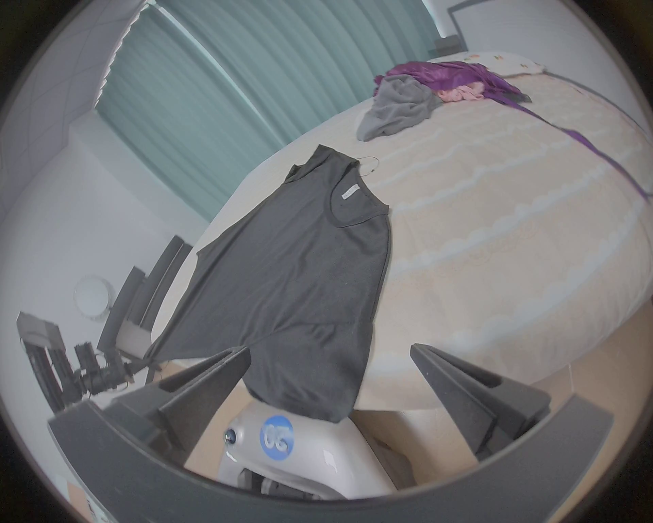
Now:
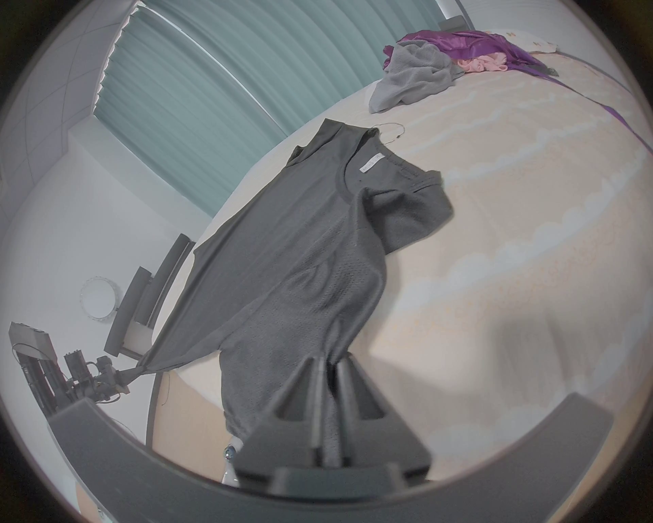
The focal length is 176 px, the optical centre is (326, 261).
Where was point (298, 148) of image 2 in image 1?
[295, 167]
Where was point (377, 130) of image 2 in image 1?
[358, 162]
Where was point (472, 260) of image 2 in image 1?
[397, 262]
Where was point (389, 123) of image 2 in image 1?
[368, 157]
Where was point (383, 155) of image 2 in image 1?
[358, 187]
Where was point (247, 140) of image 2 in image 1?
[244, 147]
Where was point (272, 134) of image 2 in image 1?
[268, 141]
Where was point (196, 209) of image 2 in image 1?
[191, 211]
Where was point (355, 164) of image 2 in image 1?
[339, 190]
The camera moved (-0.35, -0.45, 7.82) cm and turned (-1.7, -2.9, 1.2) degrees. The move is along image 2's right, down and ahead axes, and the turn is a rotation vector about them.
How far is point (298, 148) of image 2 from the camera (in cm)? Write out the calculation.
In image 1: (295, 167)
Lens distortion: too large to triangulate
Estimated depth ≈ 40.2 cm
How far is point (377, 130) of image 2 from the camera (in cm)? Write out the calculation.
In image 1: (358, 162)
Lens distortion: too large to triangulate
Estimated depth ≈ 22.1 cm
